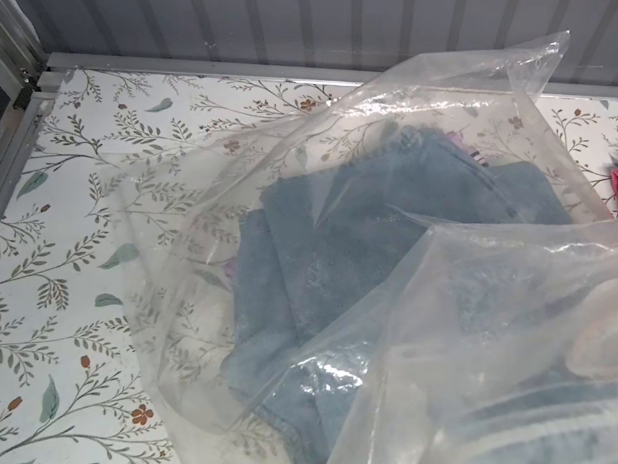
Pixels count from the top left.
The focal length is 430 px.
| the spot at pixel (78, 403)/the spot at pixel (168, 203) closer to camera | The spot at pixel (78, 403) |
| the spot at pixel (14, 370) compared to the spot at pixel (600, 119), nearer | The spot at pixel (14, 370) |
| est. distance the spot at pixel (168, 203) to the spot at pixel (78, 403) | 17.3 cm |
